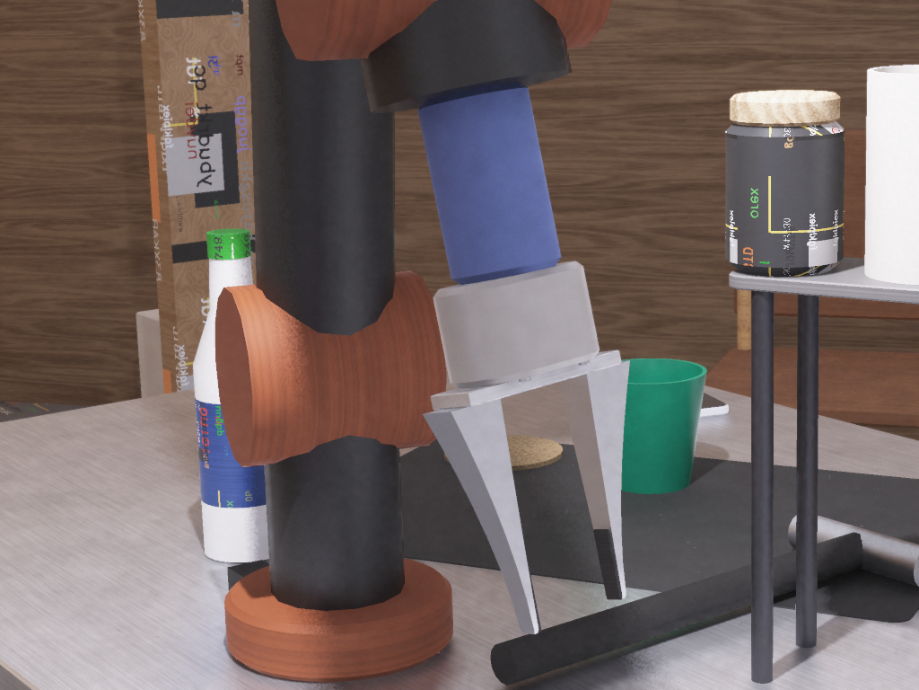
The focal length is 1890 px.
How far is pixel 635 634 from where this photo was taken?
114.4cm

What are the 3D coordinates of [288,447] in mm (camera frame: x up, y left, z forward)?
(-60, 100, 1108)

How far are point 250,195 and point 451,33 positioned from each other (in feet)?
7.495

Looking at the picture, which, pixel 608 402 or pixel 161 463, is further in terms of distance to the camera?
pixel 161 463

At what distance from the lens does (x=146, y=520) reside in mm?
1445

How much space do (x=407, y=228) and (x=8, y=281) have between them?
1165 millimetres

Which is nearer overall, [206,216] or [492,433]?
[492,433]

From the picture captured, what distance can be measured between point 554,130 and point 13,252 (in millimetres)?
1550

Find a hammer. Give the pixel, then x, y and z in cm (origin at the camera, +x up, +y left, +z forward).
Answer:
[700, 601], at (-15.9, -15.0, 117.5)

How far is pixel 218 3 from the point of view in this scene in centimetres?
289.8

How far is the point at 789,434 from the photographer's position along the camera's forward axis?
1.631 meters

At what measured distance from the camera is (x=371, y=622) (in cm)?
111.5

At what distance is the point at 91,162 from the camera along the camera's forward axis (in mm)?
4937

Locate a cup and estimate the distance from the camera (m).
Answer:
[660, 424], 1.447 m

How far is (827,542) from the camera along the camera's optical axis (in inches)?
49.55

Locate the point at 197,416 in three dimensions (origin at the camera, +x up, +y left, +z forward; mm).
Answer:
(-50, 184, 1332)

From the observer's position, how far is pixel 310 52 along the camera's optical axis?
2.431 ft

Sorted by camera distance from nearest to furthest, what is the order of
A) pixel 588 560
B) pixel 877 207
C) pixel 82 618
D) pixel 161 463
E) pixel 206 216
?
1. pixel 877 207
2. pixel 82 618
3. pixel 588 560
4. pixel 161 463
5. pixel 206 216

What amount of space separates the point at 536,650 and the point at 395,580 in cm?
10.7
